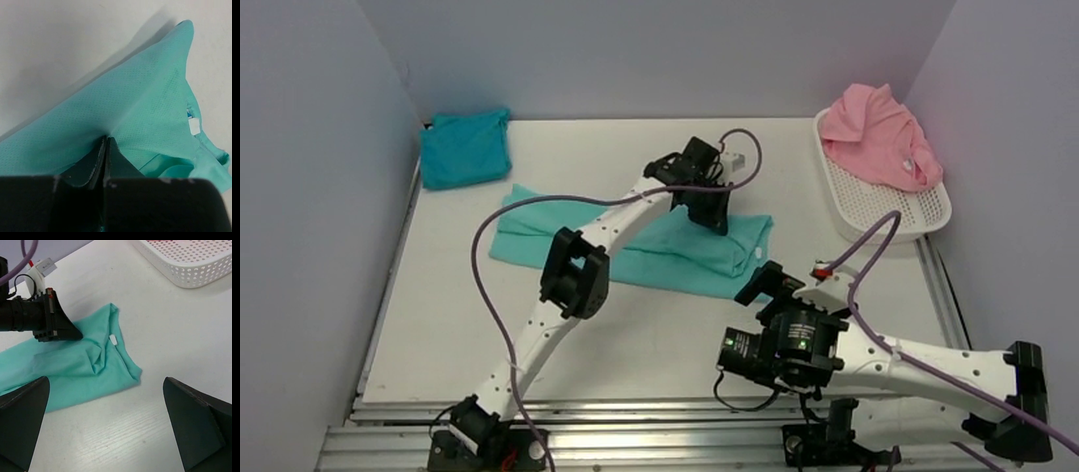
Q: Please tell me the depth of point 109,262 as seen from the camera.
A: Somewhere near 53.4 centimeters.
Q: What depth would a depth sensor at the camera report for point 60,275?
A: 57.5 centimeters, roughly.
Q: Give the 3D distance separating point 109,262 and the sea-green shirt at 73,373.
A: Approximately 33.6 centimeters.
Q: Does the camera see point 83,308 at a greater distance than the sea-green shirt at 73,373?
A: Yes
Q: I'd like the distance from the camera to point 10,341.
A: Its depth is about 50.6 centimeters.
Q: So is point 181,435 further from the camera than 7 centimeters, would you say?
A: Yes
Q: Let me know the depth of point 164,349.
A: Depth: 37.1 centimeters.
Q: Give the depth of point 6,350 relative to the camera.
A: Looks like 49.1 centimeters.
